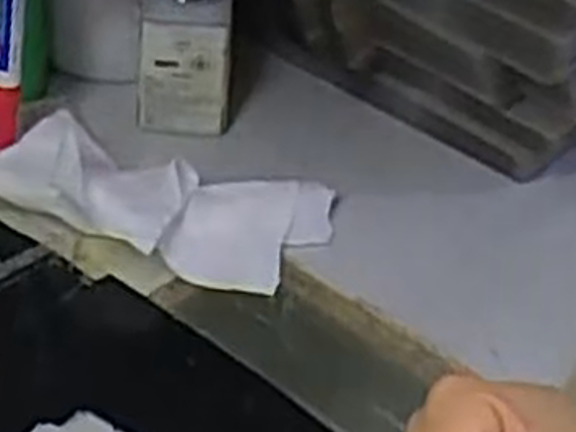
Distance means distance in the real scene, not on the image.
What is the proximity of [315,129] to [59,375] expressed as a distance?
251 mm

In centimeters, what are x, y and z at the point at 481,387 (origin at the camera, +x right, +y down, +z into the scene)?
(6.3, 5.6, 39.3)

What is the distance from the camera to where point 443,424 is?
0.386 metres

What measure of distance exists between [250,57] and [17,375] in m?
0.306

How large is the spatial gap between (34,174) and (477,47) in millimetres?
248

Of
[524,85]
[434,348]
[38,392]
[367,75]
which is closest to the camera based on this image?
[38,392]

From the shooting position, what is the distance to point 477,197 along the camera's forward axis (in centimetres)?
66.6

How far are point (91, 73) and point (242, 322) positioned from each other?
0.235 meters

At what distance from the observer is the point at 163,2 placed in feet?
2.152

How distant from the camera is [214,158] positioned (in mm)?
693

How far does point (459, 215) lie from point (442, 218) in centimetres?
1.1

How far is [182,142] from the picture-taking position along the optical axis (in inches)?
27.51

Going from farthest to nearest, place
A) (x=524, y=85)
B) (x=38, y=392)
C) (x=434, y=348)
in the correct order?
(x=524, y=85)
(x=434, y=348)
(x=38, y=392)

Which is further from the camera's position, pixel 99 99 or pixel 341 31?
pixel 99 99

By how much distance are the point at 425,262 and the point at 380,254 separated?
24 millimetres

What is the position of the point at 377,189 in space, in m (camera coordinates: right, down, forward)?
(0.051, -0.015, 0.667)

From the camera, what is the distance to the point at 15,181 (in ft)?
2.016

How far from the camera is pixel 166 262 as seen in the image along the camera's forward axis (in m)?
0.588

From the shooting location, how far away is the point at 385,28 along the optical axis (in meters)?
0.670

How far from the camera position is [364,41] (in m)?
0.677

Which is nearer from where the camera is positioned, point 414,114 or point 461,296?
point 461,296

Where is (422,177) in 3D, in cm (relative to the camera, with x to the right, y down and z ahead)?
(7.8, -2.2, 68.4)

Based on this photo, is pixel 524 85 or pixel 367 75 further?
pixel 367 75
